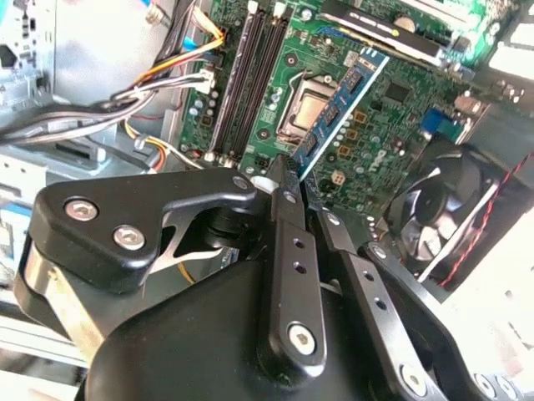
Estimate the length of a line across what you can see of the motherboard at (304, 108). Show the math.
True size ≈ 27.5 cm
Edge pixels: (184, 108), (483, 108)
Size in pixels = 483 - 184 = 299 px
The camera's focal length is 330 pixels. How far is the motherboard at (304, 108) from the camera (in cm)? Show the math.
Depth = focal length × true size / size in pixels = 330 × 27.5 / 299 = 30.4 cm
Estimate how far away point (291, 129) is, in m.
0.331
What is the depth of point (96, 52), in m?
0.323
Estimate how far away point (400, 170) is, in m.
0.353
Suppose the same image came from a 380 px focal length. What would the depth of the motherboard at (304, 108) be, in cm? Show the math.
Depth = focal length × true size / size in pixels = 380 × 27.5 / 299 = 34.9 cm
